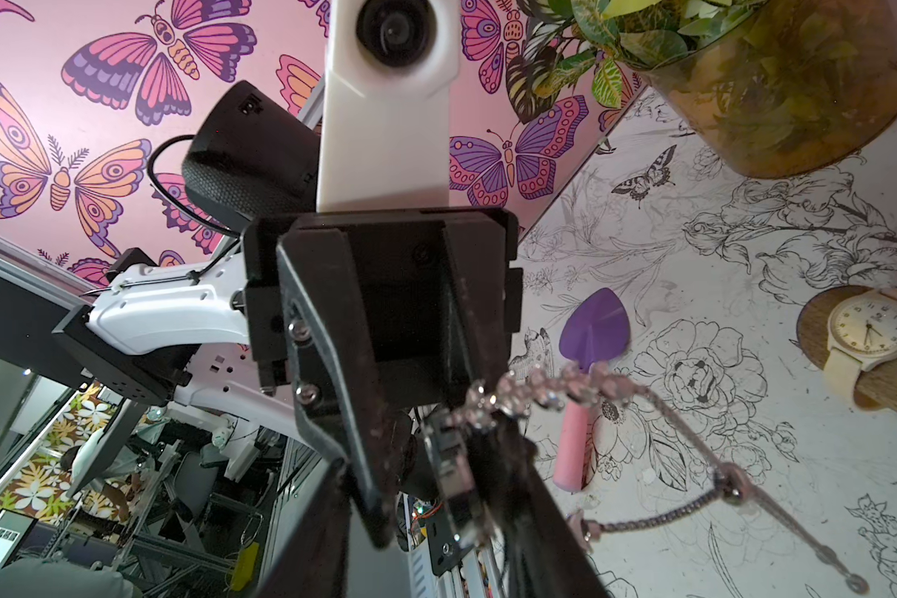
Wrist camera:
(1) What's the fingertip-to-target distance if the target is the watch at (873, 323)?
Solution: 254mm
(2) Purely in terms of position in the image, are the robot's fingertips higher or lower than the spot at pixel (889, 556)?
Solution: higher
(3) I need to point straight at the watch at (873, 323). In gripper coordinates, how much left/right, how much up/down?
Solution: right 226mm, down 37mm
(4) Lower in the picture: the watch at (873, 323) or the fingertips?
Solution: the fingertips
